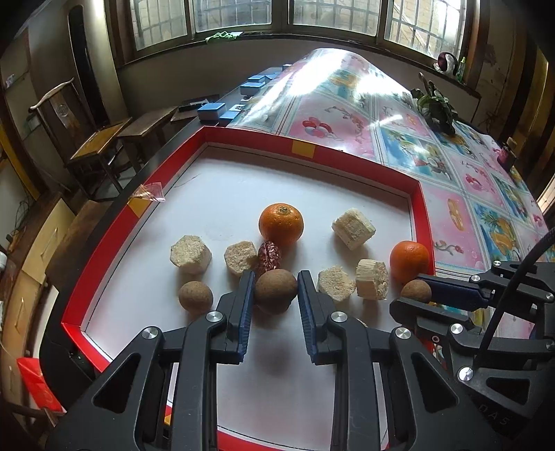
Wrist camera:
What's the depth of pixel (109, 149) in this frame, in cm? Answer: 91.0
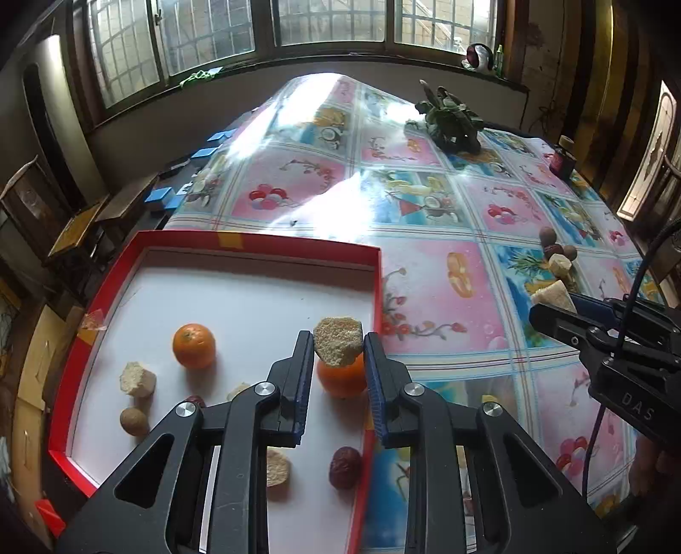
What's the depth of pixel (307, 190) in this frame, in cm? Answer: 31.3
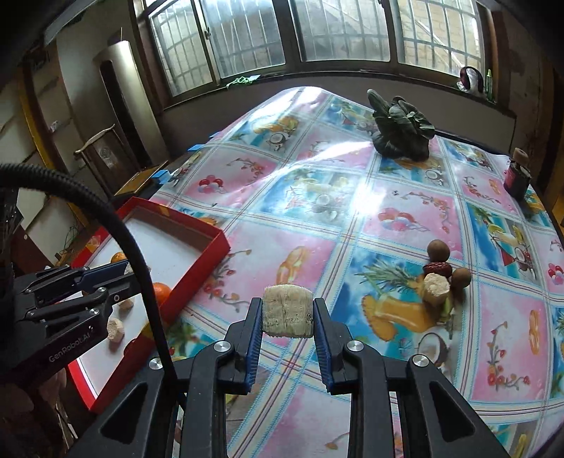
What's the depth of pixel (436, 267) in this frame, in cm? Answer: 17.1
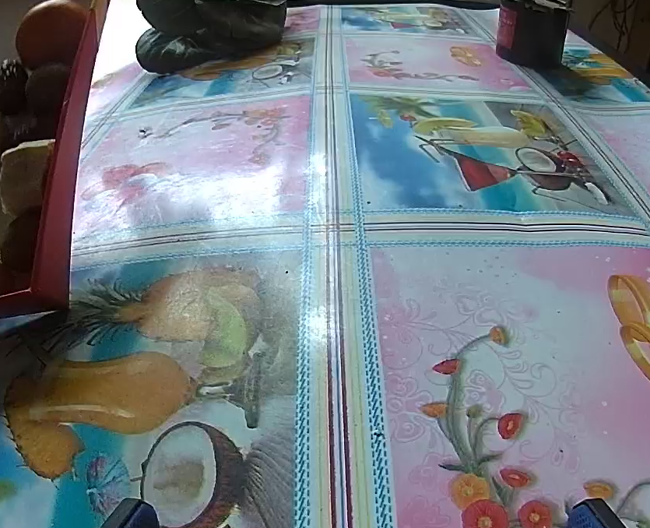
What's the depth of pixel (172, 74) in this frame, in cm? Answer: 35.4
